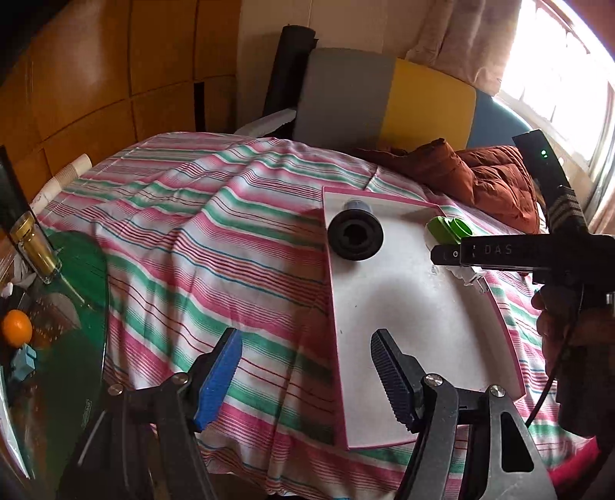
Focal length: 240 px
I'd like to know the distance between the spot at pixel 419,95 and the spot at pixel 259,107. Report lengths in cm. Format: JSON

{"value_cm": 90.5}

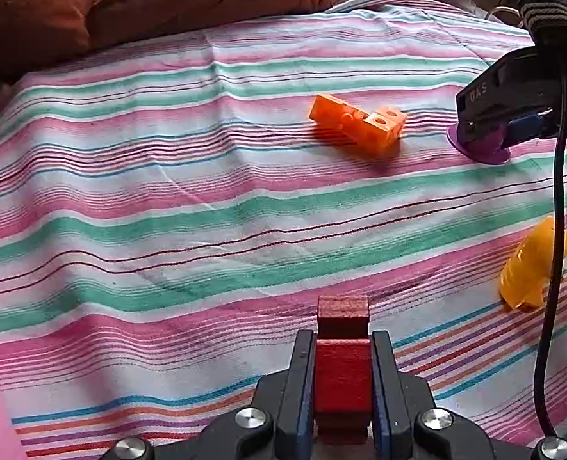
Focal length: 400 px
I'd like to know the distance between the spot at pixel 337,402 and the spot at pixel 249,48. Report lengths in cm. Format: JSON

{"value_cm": 36.0}

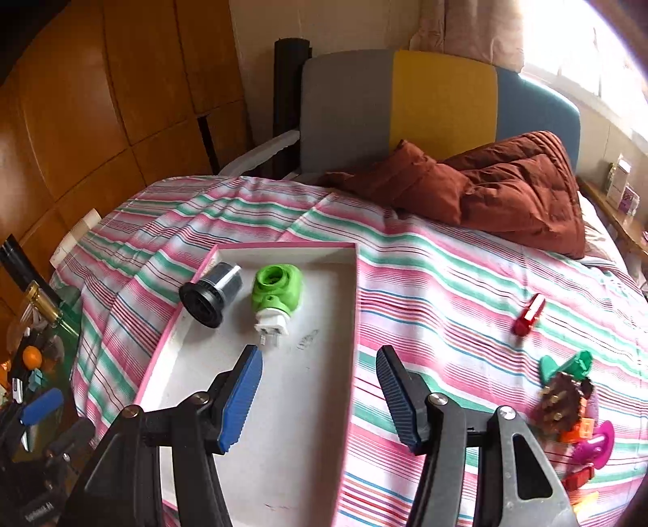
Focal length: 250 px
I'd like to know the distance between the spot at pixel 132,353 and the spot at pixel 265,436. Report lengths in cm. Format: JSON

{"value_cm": 20.7}

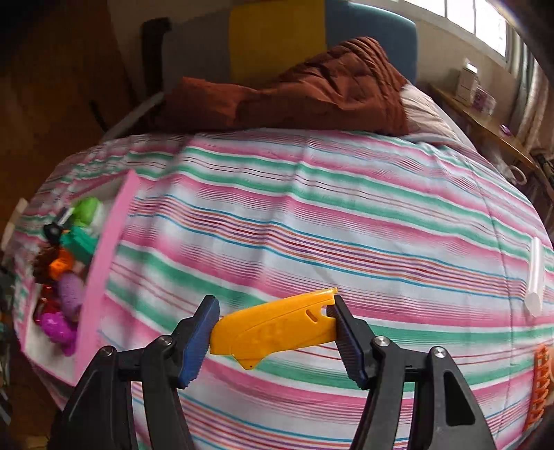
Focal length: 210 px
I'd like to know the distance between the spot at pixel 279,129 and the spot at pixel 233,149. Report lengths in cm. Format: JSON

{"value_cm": 9.2}

